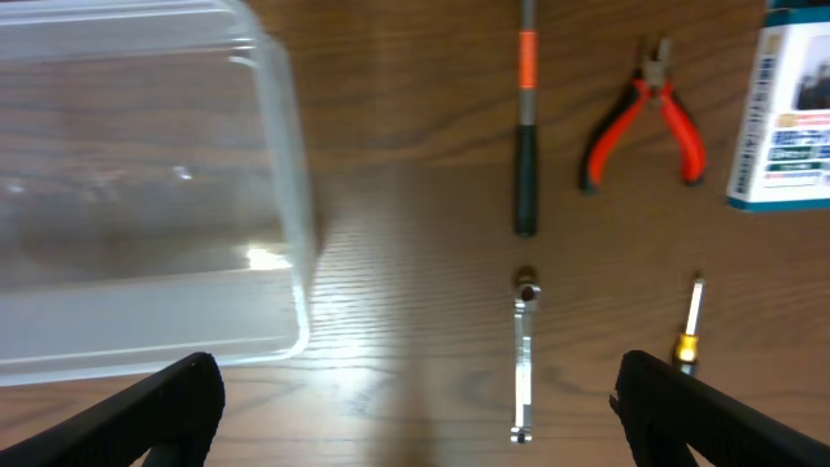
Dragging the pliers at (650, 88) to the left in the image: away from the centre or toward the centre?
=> Toward the centre
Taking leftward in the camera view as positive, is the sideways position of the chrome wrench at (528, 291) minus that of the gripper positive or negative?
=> Negative
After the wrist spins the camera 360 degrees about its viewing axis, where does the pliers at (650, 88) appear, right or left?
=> Right
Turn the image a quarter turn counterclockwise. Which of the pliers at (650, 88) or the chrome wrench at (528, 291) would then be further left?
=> The pliers
